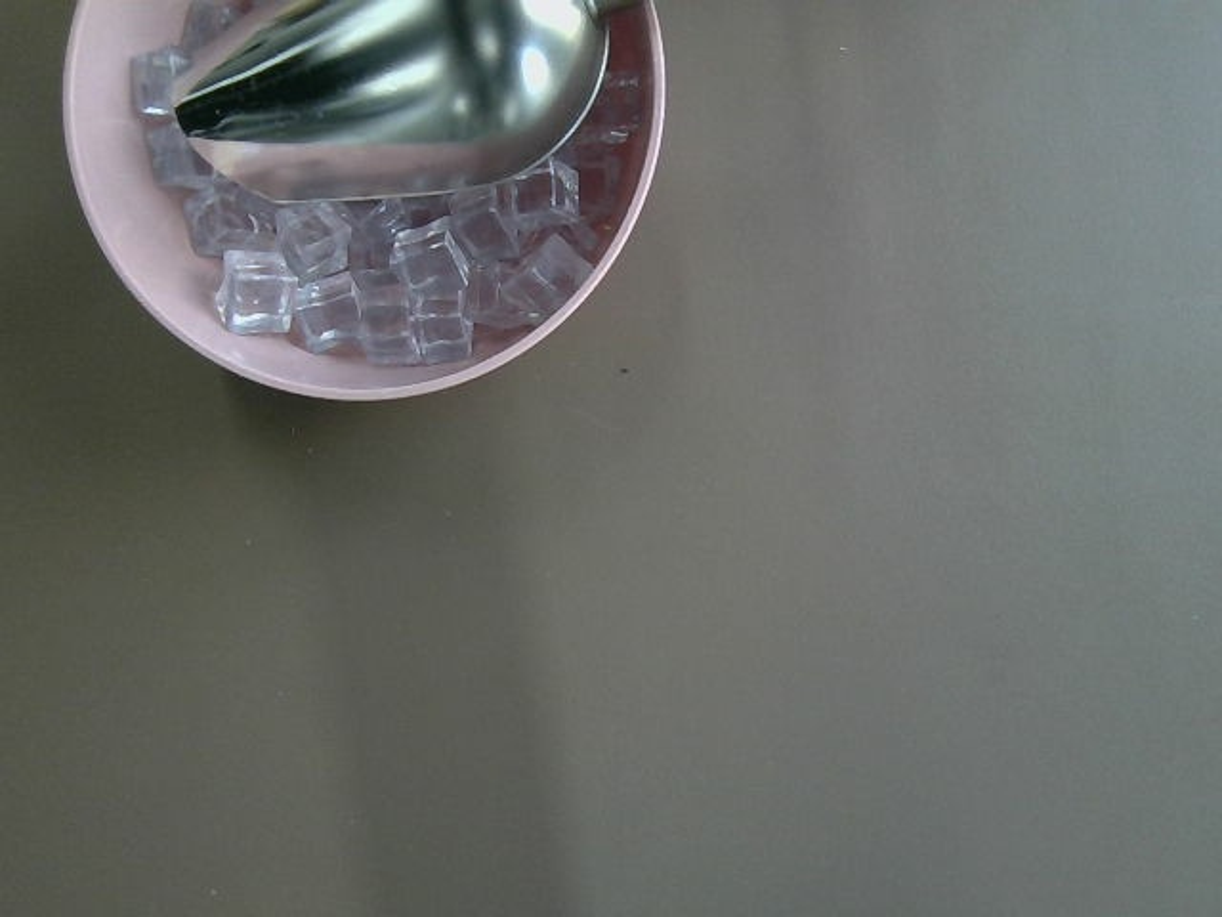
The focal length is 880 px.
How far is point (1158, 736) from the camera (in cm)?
37.7
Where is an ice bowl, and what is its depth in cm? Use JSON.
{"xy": [134, 214], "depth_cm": 31.0}
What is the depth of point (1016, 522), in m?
0.377
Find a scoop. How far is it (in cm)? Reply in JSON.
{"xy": [325, 100], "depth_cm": 28.7}
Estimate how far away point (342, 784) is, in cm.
39.2
